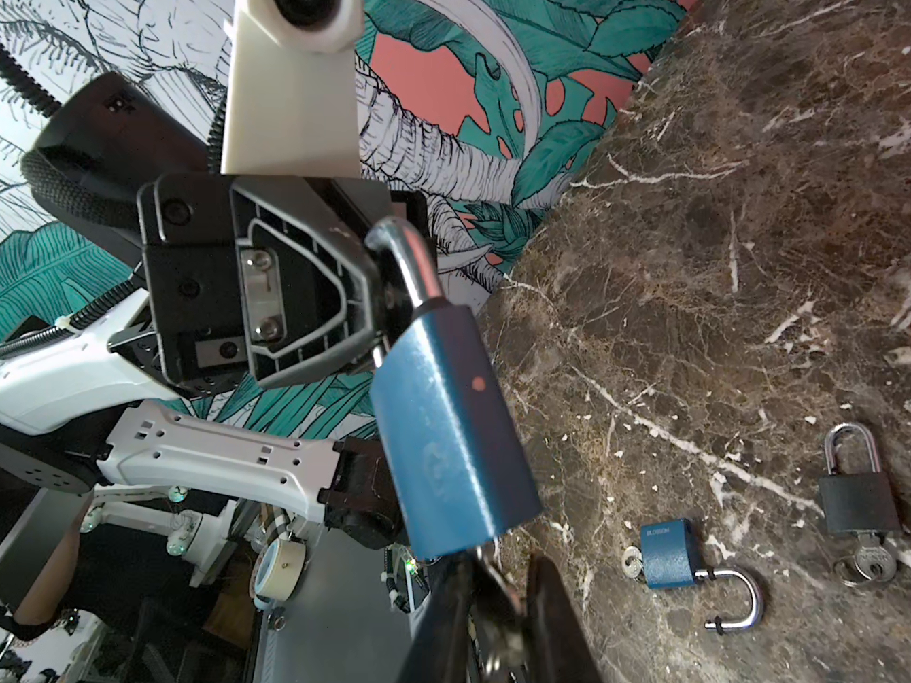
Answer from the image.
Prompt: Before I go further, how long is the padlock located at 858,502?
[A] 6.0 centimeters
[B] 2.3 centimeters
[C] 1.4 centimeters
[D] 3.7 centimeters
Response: A

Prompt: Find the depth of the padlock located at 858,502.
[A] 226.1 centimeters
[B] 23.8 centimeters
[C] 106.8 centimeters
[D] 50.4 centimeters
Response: B

